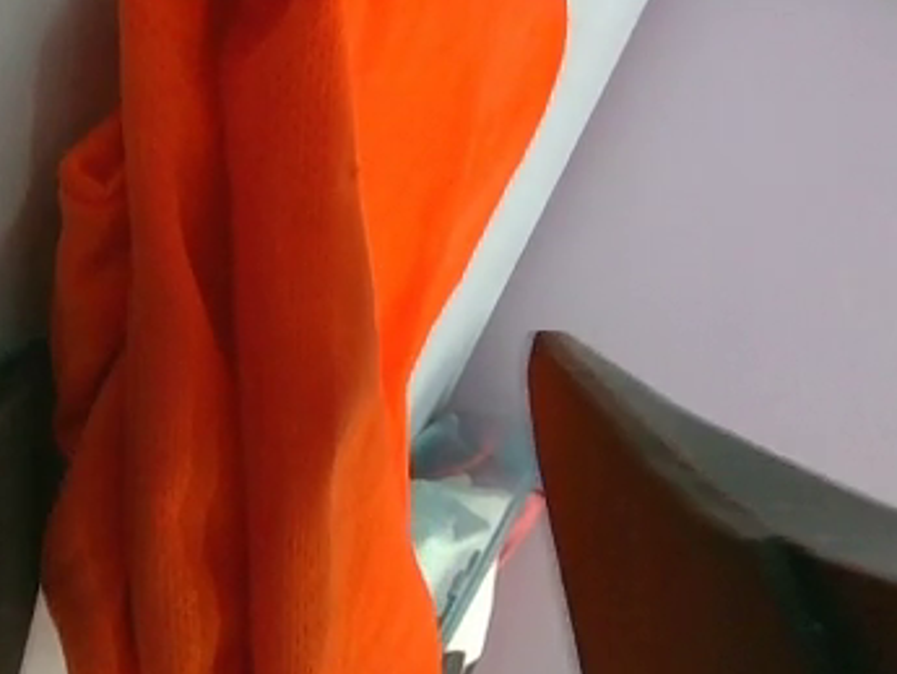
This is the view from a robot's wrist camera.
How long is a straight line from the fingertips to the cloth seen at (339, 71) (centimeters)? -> 5.0 centimeters
